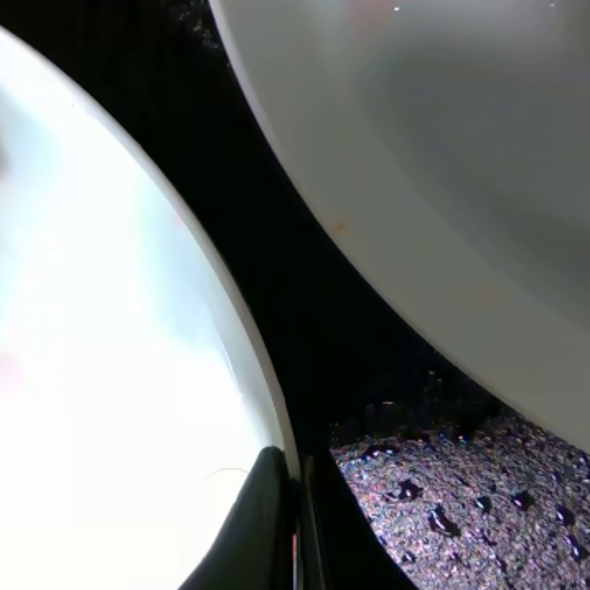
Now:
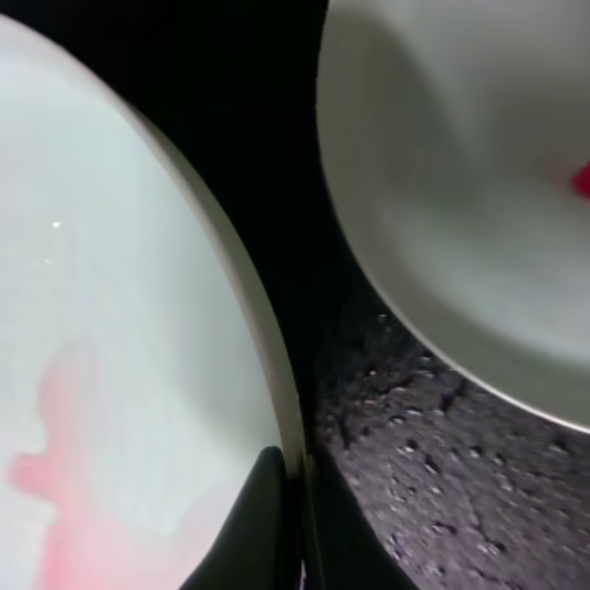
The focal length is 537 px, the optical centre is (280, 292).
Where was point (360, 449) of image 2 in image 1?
hidden
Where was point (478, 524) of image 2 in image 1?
out of view
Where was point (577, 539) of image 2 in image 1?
out of view
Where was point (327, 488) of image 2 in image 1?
on the gripper
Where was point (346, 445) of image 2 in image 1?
hidden
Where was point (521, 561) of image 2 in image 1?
out of view
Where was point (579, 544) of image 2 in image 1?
out of view
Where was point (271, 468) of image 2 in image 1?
on the gripper
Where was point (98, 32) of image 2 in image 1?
out of view
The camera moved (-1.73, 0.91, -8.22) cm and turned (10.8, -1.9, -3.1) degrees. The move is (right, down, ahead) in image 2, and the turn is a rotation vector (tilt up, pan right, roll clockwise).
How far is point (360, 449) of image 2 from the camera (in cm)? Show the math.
Same point in image 1: hidden, so can't triangulate
Estimated depth ~ 18.4 cm
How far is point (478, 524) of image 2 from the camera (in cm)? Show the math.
Same point in image 1: out of view, so can't triangulate
Estimated depth ~ 17.3 cm
